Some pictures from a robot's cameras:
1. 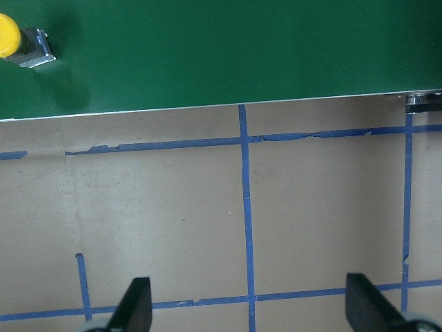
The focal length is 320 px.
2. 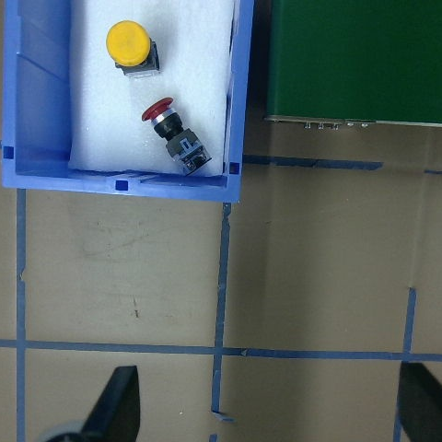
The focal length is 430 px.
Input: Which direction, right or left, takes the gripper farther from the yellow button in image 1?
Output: right
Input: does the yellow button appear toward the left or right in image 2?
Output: left
